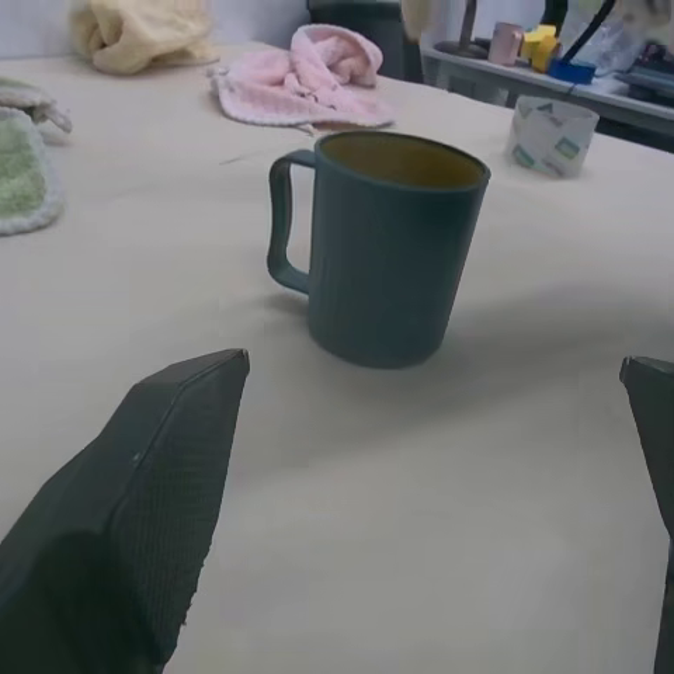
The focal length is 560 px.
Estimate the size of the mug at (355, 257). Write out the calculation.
Physical size ~ 10.6 cm
Edge pixels: (328, 351), (391, 134)
Apparent size = sqrt((391 - 328)**2 + (351 - 134)**2) = 226 px
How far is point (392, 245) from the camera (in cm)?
22.6
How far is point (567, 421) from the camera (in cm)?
24.7
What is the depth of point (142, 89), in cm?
57.5
